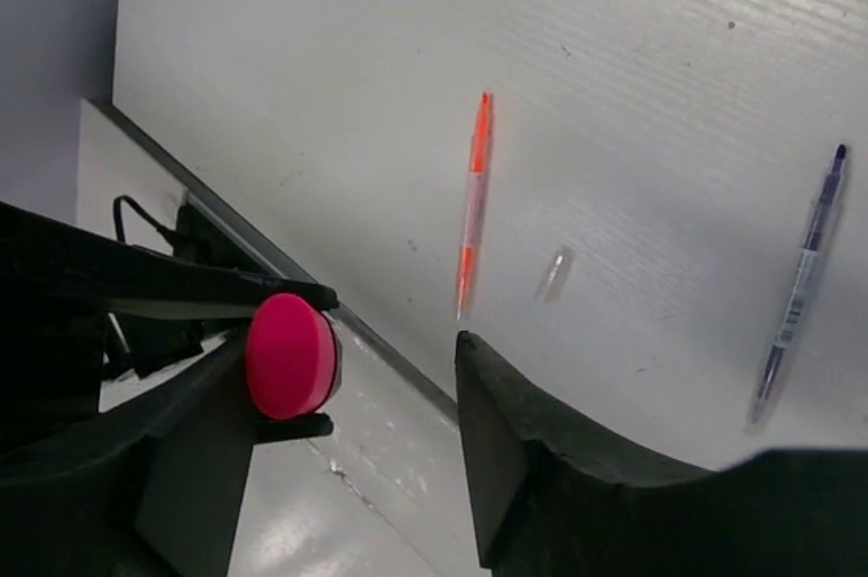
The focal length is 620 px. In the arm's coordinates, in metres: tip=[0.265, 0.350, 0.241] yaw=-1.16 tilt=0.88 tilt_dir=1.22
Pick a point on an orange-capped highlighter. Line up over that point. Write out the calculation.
Orange-capped highlighter: pixel (484, 116)
Going straight down, the gripper lands at: (358, 345)
Offset right in the picture ~ -0.103 m (as if seen from straight overhead; perspective puts the point's pixel right of the landing spot)
Offset up in the picture ~ 0.039 m
Picture right, in the arm's axes = (cos(yaw), sin(yaw)) = (cos(-1.16), sin(-1.16)) = (0.399, -0.917)
Picture up, in the arm's axes = (-sin(yaw), cos(yaw)) = (0.917, 0.399)
Move = offset right * picture right + offset up * picture up = -0.103 * (0.399, -0.917) + 0.039 * (0.917, 0.399) = (-0.005, 0.110) m
Target = tip + move = (0.265, 0.350) + (-0.005, 0.110) = (0.260, 0.460) m
Distance to move = sqrt((-0.005)**2 + 0.110**2) = 0.110 m
Lined up already (within 0.02 m)? 0.110 >= 0.02, so no
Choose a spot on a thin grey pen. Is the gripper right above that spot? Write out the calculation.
Thin grey pen: pixel (765, 396)
Going straight down, the gripper lands at: (358, 345)
Offset right in the picture ~ 0.061 m
Offset up in the picture ~ -0.088 m
Picture right, in the arm's axes = (cos(yaw), sin(yaw)) = (cos(-1.16), sin(-1.16)) = (0.399, -0.917)
Picture up, in the arm's axes = (-sin(yaw), cos(yaw)) = (0.917, 0.399)
Move = offset right * picture right + offset up * picture up = 0.061 * (0.399, -0.917) + (-0.088) * (0.917, 0.399) = (-0.056, -0.091) m
Target = tip + move = (0.265, 0.350) + (-0.056, -0.091) = (0.209, 0.259) m
Distance to move = sqrt((-0.056)**2 + (-0.091)**2) = 0.107 m
Lined up (within 0.02 m)? 0.107 >= 0.02, so no
